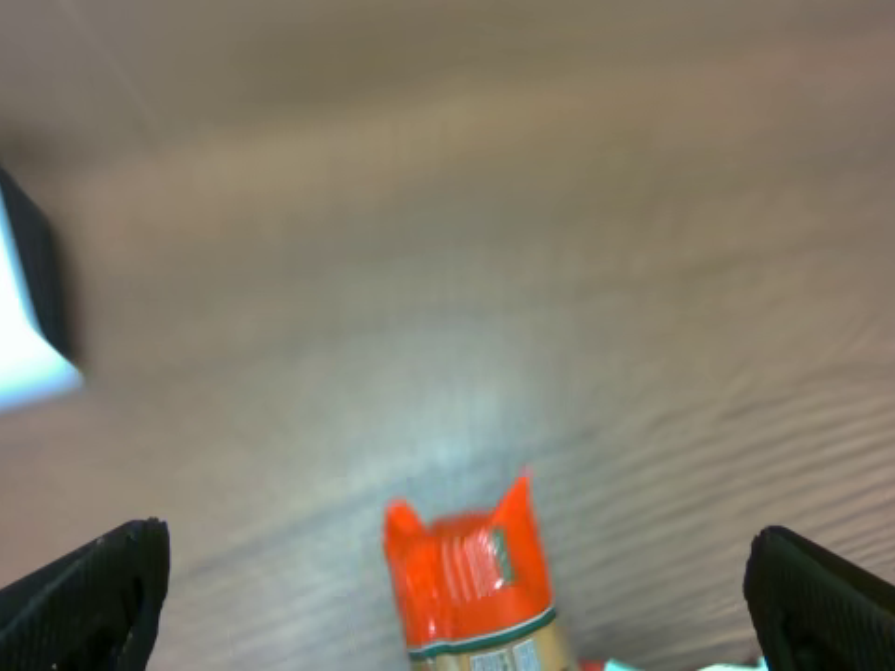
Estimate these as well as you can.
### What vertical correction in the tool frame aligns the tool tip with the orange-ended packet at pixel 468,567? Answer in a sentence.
Offset is 0.123 meters down.

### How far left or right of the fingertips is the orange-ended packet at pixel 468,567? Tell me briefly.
Something like 0.003 meters to the right.

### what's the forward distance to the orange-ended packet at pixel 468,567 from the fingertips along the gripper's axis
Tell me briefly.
Roughly 0.117 meters.

